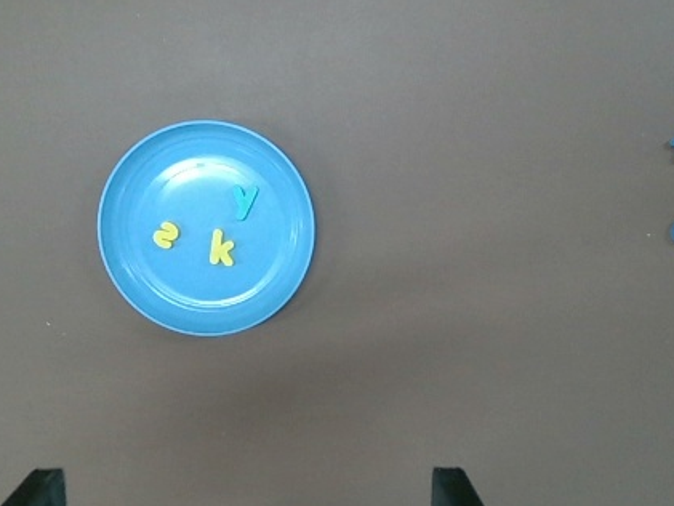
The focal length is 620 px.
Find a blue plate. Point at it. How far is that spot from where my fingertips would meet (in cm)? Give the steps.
Where the fingertips would meet: at (251, 481), depth ~ 16.4 cm
Blue plate: at (205, 223), depth ~ 58.0 cm
Forward = object depth - fingertip depth = 58.0 - 16.4 = 41.6 cm
Right of the fingertips ~ -6.8 cm
Down from the fingertips ~ -8.5 cm
Straight-line distance = sqrt(forward**2 + right**2 + down**2) = sqrt(41.6**2 + (-6.8)**2 + (-8.5)**2) = 43.0 cm
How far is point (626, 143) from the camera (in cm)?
58.1
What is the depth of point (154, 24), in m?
0.564
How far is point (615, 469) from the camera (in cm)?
62.4
